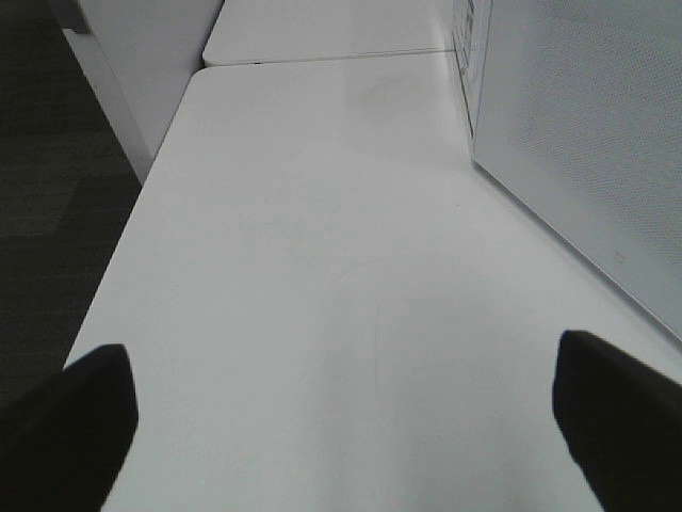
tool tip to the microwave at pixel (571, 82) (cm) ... 33.1
